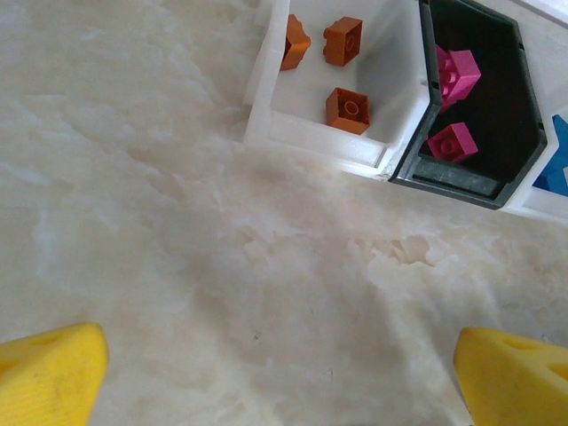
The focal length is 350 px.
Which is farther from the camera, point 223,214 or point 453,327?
point 453,327

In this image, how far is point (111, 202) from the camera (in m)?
0.226

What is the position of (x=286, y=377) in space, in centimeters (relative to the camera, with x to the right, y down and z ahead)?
(0.5, 10.6, 22.9)

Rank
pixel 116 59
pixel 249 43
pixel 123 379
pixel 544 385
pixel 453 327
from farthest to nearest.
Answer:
pixel 249 43 > pixel 453 327 > pixel 116 59 > pixel 123 379 > pixel 544 385

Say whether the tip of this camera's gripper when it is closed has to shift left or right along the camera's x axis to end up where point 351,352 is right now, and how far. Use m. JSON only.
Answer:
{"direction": "right", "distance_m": 0.052}

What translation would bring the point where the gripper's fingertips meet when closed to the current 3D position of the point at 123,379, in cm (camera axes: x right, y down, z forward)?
(-8.9, 5.9, 10.4)

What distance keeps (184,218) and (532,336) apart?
32.5 cm

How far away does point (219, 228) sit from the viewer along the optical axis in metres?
0.247

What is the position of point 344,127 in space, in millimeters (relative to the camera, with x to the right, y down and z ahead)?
(56, -75, 294)

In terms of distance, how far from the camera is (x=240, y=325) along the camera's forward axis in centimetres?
23.0

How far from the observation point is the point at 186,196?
0.246 m

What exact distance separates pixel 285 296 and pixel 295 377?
53 millimetres

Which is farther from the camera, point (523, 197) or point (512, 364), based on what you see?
point (523, 197)

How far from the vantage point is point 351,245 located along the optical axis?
0.280 meters

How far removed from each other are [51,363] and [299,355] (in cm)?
18.6

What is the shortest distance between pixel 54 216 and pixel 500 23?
0.408m

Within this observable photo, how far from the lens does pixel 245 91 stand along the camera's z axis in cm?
29.2

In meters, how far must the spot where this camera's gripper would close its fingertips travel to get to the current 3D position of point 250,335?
0.144

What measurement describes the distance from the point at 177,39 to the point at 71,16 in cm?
7.7

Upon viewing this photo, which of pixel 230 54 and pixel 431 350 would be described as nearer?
pixel 431 350

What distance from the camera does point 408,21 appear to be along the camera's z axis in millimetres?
279

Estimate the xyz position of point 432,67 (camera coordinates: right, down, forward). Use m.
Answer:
(0.117, -0.113, 0.262)

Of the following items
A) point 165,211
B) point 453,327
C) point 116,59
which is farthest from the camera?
point 453,327

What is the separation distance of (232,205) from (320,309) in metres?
0.099

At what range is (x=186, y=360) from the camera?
212mm

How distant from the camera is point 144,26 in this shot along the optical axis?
0.279m

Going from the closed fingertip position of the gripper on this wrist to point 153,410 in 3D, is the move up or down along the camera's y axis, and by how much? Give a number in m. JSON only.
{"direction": "down", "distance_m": 0.077}
